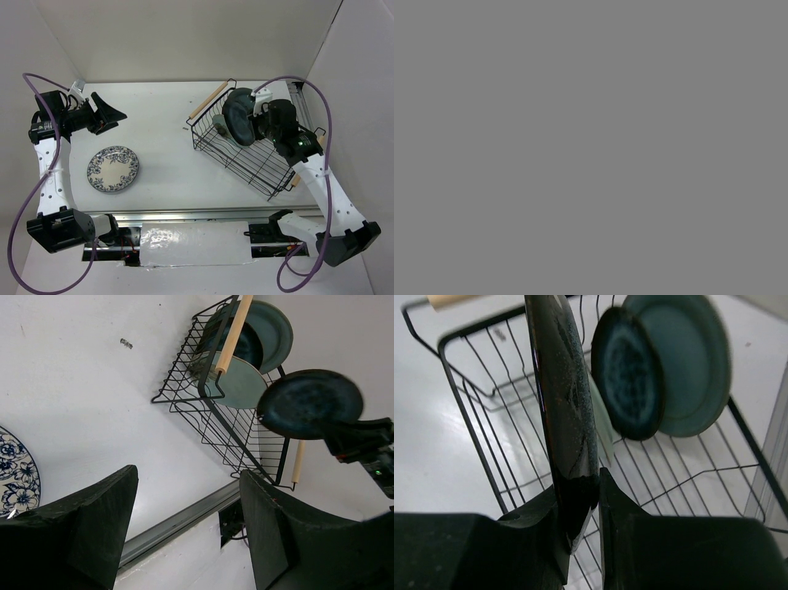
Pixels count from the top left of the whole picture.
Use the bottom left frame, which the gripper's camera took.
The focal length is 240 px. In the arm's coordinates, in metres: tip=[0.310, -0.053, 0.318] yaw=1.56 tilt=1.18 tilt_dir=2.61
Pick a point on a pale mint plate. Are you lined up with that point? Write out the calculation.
Pale mint plate: at (237, 386)
Going straight down, the gripper lands at: (34, 461)
Gap right in the picture ≈ 0.363 m
Gap up in the picture ≈ 0.168 m
Picture right, in the arm's axes = (cos(yaw), sin(yaw)) = (cos(1.56), sin(1.56)) = (0.011, 1.000)
Picture up, in the arm's axes = (-sin(yaw), cos(yaw)) = (-1.000, 0.011)
Move = gap right × picture right + gap up × picture up = 0.363 × (0.011, 1.000) + 0.168 × (-1.000, 0.011) = (-0.164, 0.365) m
New position = tip + move = (0.310, -0.053) + (-0.164, 0.365) = (0.146, 0.312) m
Distance to move = √((-0.164)² + 0.365²) = 0.400 m
Lined up (within 0.02 m)? 0.400 ≥ 0.02, so no
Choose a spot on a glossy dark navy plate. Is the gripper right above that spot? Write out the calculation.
Glossy dark navy plate: at (310, 403)
Going straight down, the gripper lands at: (34, 461)
Gap right in the picture ≈ 0.389 m
Gap up in the picture ≈ 0.113 m
Picture right, in the arm's axes = (cos(yaw), sin(yaw)) = (cos(1.56), sin(1.56)) = (0.011, 1.000)
Picture up, in the arm's axes = (-sin(yaw), cos(yaw)) = (-1.000, 0.011)
Move = gap right × picture right + gap up × picture up = 0.389 × (0.011, 1.000) + 0.113 × (-1.000, 0.011) = (-0.109, 0.390) m
New position = tip + move = (0.310, -0.053) + (-0.109, 0.390) = (0.201, 0.337) m
Distance to move = √((-0.109)² + 0.390²) = 0.405 m
Lined up (within 0.02 m)? 0.405 ≥ 0.02, so no
